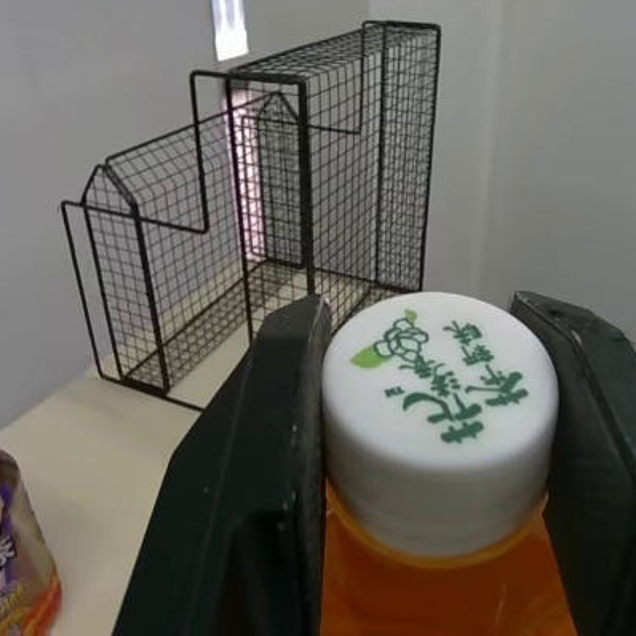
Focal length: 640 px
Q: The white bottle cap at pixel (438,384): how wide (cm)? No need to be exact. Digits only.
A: 3
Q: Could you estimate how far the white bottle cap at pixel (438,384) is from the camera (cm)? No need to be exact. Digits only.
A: 8
